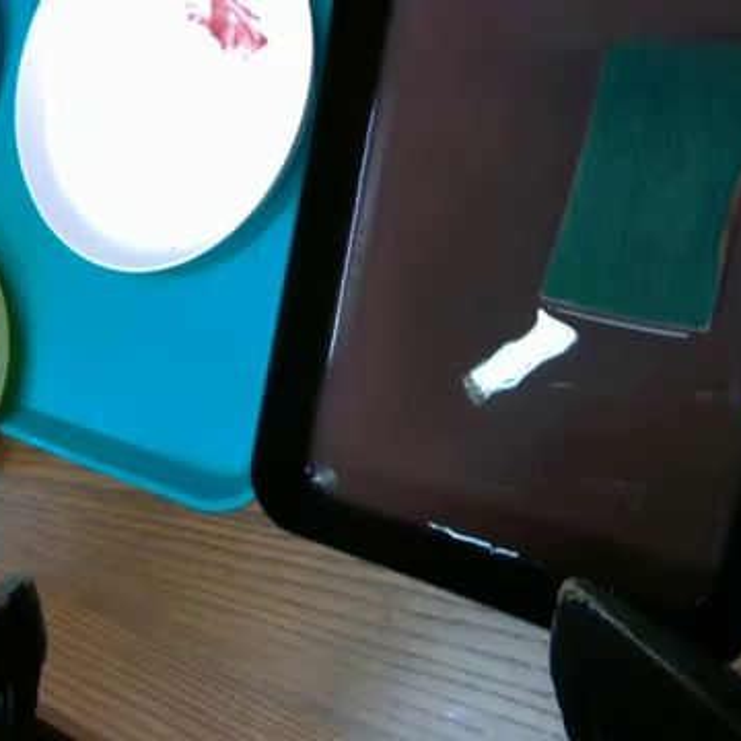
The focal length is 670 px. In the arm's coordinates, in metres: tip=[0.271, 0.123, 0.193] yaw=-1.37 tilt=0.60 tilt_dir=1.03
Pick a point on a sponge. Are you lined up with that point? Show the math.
Sponge: pixel (686, 101)
Spot straight below the gripper: (516, 436)
Gap right in the picture ≈ 0.056 m
Gap up in the picture ≈ 0.117 m
Picture right, in the arm's axes = (cos(yaw), sin(yaw)) = (cos(-1.37), sin(-1.37)) = (0.199, -0.980)
Picture up, in the arm's axes = (-sin(yaw), cos(yaw)) = (0.980, 0.199)
Move = gap right * picture right + gap up * picture up = 0.056 * (0.199, -0.980) + 0.117 * (0.980, 0.199) = (0.126, -0.032) m
Target = tip + move = (0.271, 0.123) + (0.126, -0.032) = (0.397, 0.091) m
Distance to move = sqrt(0.126^2 + (-0.032)^2) = 0.130 m
Lined up (within 0.02 m)? 0.130 >= 0.02, so no
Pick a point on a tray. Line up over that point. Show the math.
Tray: pixel (132, 394)
Spot straight below the gripper: (516, 436)
Gap right in the picture ≈ -0.204 m
Gap up in the picture ≈ 0.009 m
Picture right, in the arm's axes = (cos(yaw), sin(yaw)) = (cos(-1.37), sin(-1.37)) = (0.199, -0.980)
Picture up, in the arm's axes = (-sin(yaw), cos(yaw)) = (0.980, 0.199)
Move = gap right * picture right + gap up * picture up = -0.204 * (0.199, -0.980) + 0.009 * (0.980, 0.199) = (-0.032, 0.202) m
Target = tip + move = (0.271, 0.123) + (-0.032, 0.202) = (0.239, 0.325) m
Distance to move = sqrt((-0.032)^2 + 0.202^2) = 0.205 m
Already lined up (within 0.02 m)? 0.205 >= 0.02, so no
